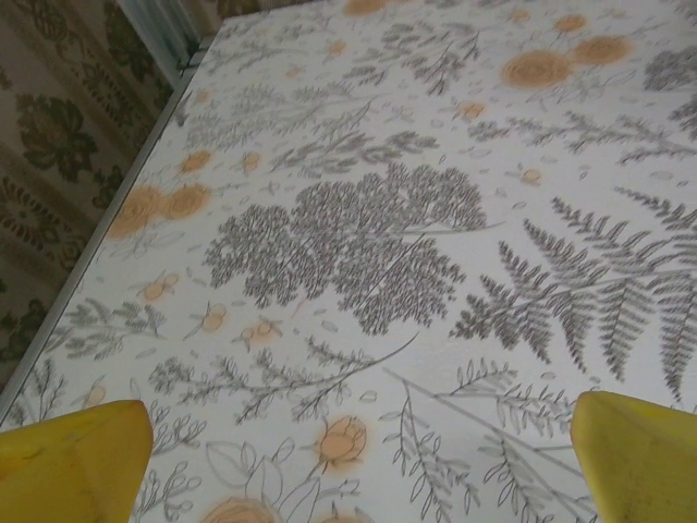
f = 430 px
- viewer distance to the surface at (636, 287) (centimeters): 17.7
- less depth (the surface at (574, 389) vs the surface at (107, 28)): surface at (574, 389)
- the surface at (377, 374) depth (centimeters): 18.2
